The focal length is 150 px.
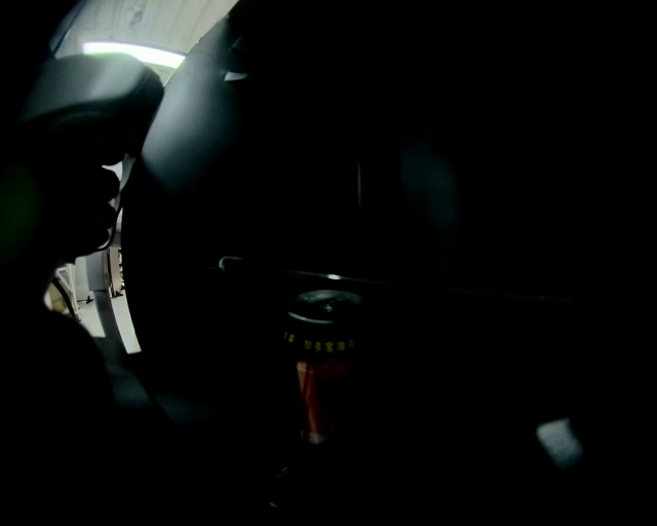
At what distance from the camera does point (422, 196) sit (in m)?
0.227

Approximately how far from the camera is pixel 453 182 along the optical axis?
0.633 ft
